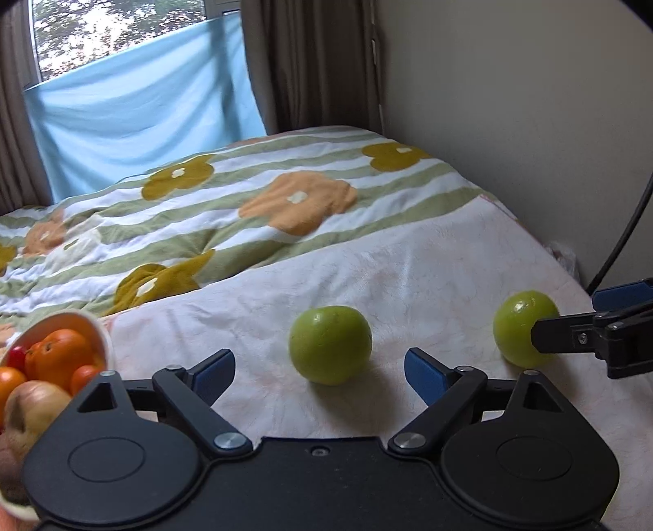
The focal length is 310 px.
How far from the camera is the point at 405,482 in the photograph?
49mm

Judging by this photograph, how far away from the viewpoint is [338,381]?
0.605 ft

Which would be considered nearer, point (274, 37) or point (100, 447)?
point (100, 447)

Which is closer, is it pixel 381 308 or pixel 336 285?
pixel 381 308

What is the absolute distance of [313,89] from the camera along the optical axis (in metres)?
1.153

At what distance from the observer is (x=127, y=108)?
100.0cm

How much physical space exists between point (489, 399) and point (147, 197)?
99.4 cm

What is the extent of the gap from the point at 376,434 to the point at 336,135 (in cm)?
111.1

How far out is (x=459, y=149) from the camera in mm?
888

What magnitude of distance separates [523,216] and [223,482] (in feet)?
3.153

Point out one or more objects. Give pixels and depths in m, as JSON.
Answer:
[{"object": "flowered striped quilt", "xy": [245, 196], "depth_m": 0.769}, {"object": "wall", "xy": [531, 102], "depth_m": 0.548}, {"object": "white bowl", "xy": [100, 333], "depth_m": 0.193}]

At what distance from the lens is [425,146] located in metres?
1.054

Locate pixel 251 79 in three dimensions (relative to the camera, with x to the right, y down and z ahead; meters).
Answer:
(-0.296, -0.883, 1.075)

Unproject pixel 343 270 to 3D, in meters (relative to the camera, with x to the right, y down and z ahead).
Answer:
(0.021, -0.013, 0.274)

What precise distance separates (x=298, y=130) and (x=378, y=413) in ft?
4.034

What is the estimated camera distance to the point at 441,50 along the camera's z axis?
0.734 metres

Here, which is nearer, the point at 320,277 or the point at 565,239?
the point at 320,277

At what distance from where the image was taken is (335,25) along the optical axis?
0.949m
